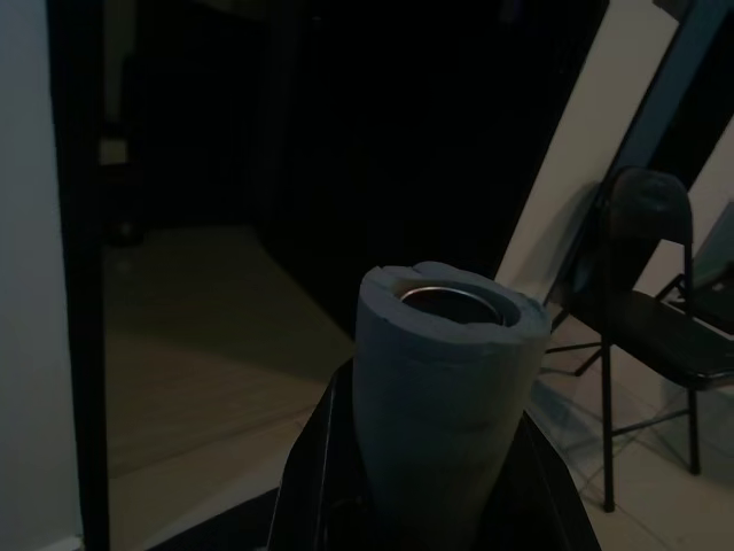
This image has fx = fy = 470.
the grey foam-wrapped broom handle at (442, 392) → the surface at (580, 292) length (cm) = 112.8
the surface at (516, 317) → the surface at (61, 32) length (cm) = 41.8
depth to the surface at (61, 32) (cm) = 34.5
line length the surface at (601, 262) to the surface at (590, 184) (cm) = 18.1
d(the surface at (40, 53), the surface at (535, 175)) (cm) = 77.9
